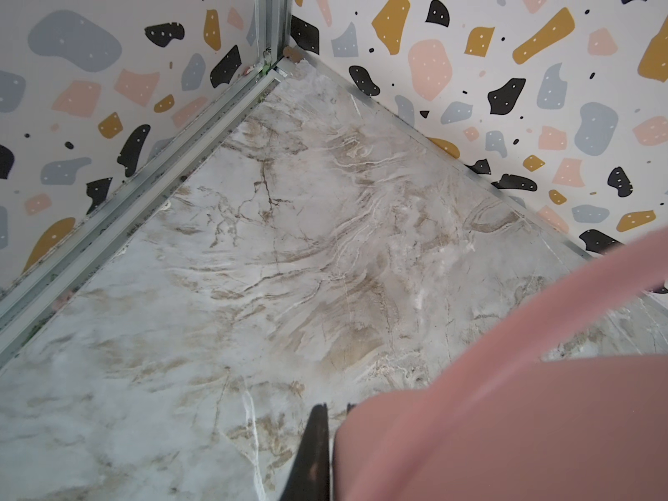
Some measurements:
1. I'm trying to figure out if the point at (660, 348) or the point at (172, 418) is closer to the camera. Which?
the point at (172, 418)
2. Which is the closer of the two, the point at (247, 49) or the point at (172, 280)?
the point at (172, 280)
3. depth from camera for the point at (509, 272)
approximately 0.337 m
